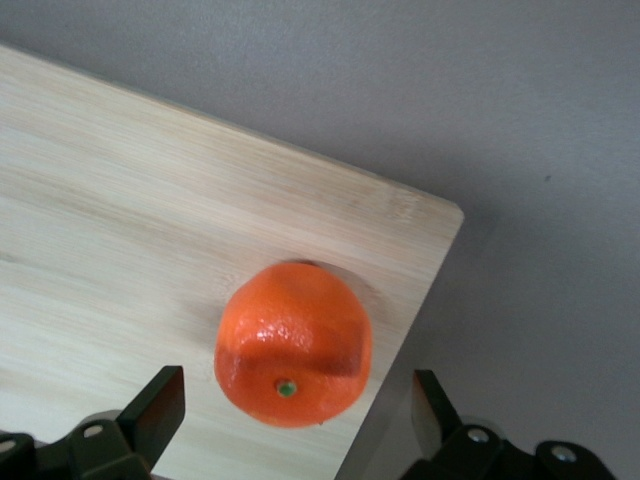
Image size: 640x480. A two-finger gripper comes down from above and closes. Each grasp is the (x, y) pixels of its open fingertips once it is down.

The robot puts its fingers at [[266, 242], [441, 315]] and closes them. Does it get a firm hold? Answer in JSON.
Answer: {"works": false, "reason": "slips"}

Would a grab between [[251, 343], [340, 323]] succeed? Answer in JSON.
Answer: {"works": false, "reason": "too_narrow"}

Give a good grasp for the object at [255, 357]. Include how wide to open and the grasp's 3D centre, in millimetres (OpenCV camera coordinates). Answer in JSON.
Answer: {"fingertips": [[205, 317], [385, 352]], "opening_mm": 90, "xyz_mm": [-13, 45, 190]}

